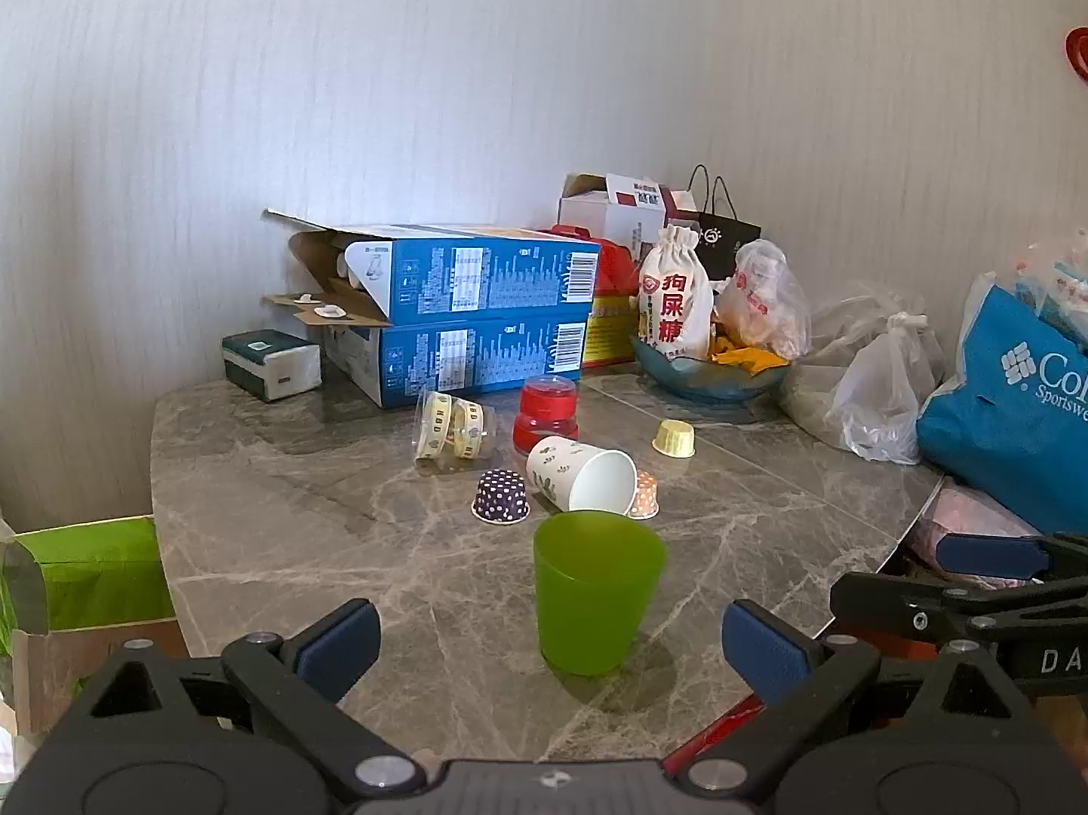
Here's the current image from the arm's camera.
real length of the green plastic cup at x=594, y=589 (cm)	9.8
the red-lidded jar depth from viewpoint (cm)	55.9
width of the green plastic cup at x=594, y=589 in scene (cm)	6.5
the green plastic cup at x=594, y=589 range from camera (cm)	28.7
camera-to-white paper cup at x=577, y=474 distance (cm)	43.9
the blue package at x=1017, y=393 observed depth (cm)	54.0
